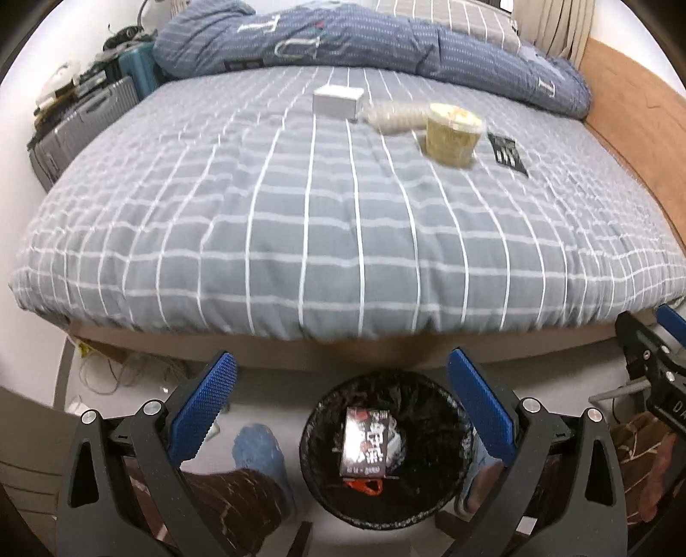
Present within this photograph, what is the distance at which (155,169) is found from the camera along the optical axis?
275mm

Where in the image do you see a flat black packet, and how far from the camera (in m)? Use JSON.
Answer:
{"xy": [508, 154], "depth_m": 0.337}

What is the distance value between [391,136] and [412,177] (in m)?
0.108

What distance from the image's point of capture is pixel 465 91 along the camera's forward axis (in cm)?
62.9

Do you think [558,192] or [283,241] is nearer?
[283,241]

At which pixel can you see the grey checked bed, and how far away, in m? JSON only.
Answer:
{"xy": [326, 223], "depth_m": 0.227}

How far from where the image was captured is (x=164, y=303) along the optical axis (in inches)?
8.37

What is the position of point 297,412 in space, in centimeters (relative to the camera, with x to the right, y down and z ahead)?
(-10.9, 33.1, 60.2)

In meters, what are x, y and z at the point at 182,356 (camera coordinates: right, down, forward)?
(-0.289, 0.137, 0.405)

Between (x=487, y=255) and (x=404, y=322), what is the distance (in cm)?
10.1

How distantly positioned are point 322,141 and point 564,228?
34.1 cm

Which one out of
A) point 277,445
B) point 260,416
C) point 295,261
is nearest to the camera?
point 295,261

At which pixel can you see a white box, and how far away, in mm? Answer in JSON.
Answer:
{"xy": [337, 100], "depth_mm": 334}

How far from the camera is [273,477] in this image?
18.41 inches

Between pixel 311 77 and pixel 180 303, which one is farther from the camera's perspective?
pixel 311 77

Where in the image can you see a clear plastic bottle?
(395,117)

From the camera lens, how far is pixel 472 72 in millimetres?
608

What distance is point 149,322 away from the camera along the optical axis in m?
0.221

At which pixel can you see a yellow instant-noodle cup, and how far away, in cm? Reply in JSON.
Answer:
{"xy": [453, 134], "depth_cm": 26.5}

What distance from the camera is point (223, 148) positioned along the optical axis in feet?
0.989

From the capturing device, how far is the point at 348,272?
0.696 ft

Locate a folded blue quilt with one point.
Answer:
(386, 43)

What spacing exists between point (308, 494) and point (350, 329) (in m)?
0.564
